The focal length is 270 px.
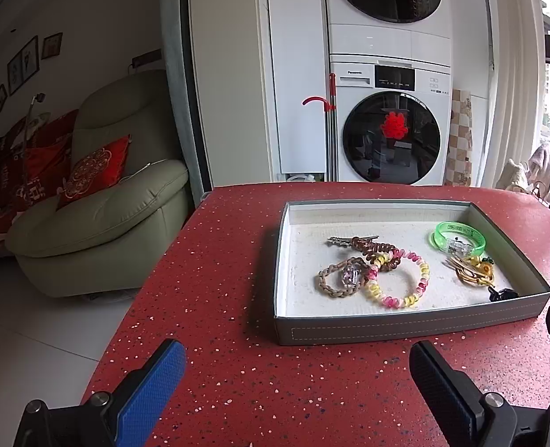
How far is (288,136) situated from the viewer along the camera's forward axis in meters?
1.313

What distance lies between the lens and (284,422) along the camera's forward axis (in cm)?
15.4

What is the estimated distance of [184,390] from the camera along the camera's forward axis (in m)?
0.184

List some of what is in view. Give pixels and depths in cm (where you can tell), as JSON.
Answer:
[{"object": "braided brown bracelet", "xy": [338, 277]}, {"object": "green armchair", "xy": [108, 222], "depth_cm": 83.8}, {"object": "small black clip", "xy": [502, 293], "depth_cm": 19.5}, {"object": "grey tray", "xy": [405, 326], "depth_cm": 19.1}, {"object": "brown coil hair tie", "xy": [376, 248]}, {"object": "green bangle", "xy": [460, 237]}]

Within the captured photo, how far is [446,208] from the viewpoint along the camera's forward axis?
0.356 metres

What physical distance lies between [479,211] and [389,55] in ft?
3.408

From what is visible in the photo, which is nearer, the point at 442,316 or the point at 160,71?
the point at 442,316

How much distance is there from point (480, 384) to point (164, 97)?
5.301 ft

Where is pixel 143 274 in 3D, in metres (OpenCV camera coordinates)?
(-0.513, 0.182, 0.957)

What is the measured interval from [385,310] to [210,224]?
11.84 inches

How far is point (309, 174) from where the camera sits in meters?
1.402

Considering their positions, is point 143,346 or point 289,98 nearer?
point 143,346

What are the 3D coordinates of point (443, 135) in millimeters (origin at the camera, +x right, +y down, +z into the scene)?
(825, -473, 1134)

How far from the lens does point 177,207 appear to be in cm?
106.7

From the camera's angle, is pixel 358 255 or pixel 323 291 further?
pixel 358 255

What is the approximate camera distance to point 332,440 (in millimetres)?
136

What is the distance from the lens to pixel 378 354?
19.3cm

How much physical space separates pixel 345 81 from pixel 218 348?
4.013 feet
